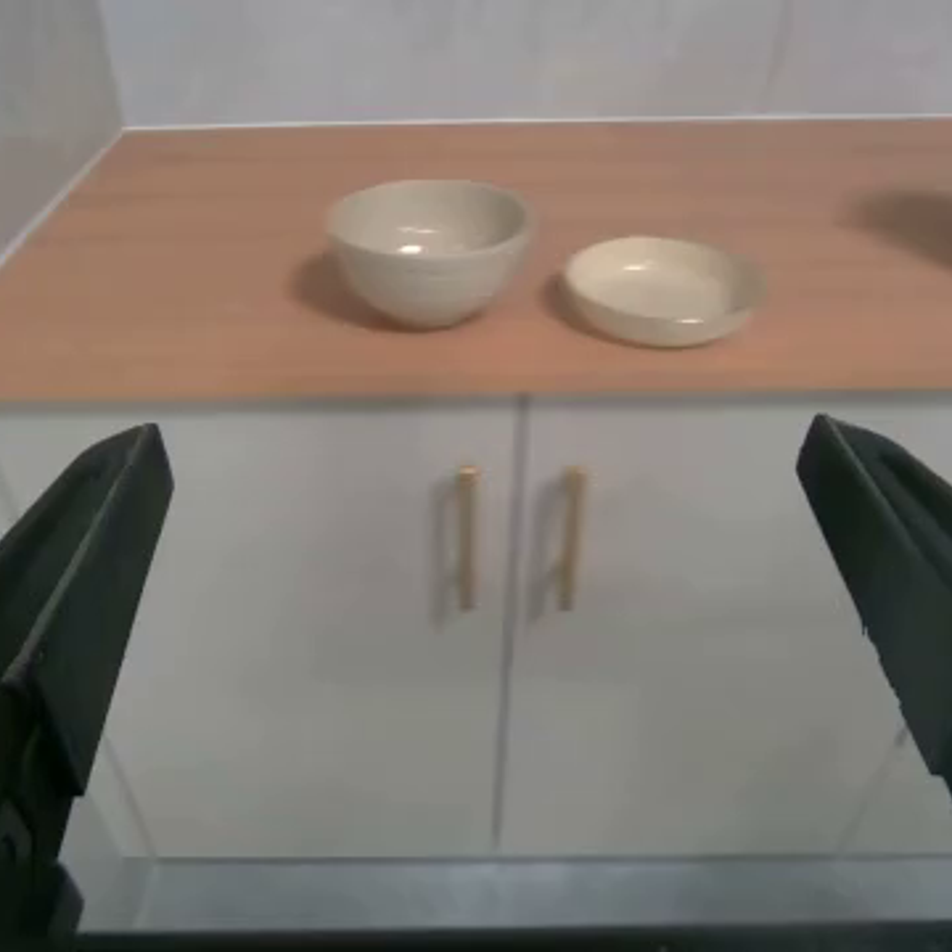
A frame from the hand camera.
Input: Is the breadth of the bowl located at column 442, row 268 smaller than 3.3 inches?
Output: no
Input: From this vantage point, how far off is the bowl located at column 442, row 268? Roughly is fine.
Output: Roughly 21 inches from the viewpoint.
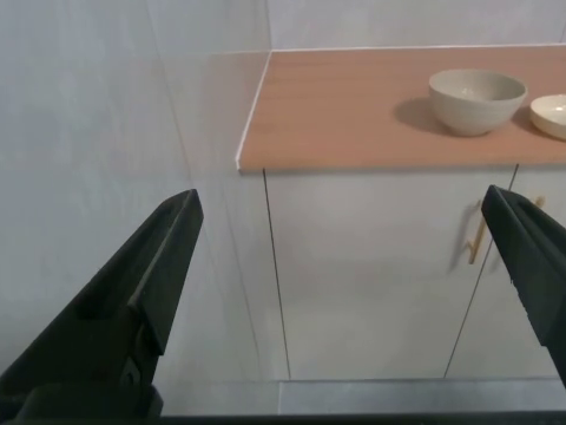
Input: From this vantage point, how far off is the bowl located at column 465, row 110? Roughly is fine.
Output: Roughly 21 inches from the viewpoint.
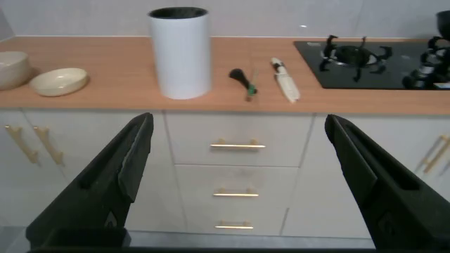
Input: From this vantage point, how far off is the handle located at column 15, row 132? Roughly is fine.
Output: Roughly 25 inches from the viewpoint.
